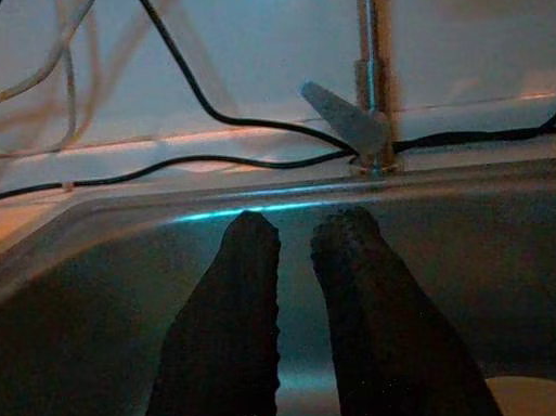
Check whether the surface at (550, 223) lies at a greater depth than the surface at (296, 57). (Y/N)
N.
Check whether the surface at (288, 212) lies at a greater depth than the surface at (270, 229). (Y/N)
Y.
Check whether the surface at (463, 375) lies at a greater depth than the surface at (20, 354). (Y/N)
N.
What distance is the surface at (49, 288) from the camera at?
282 mm or so.
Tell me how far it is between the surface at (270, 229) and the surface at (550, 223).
Around 280 mm.
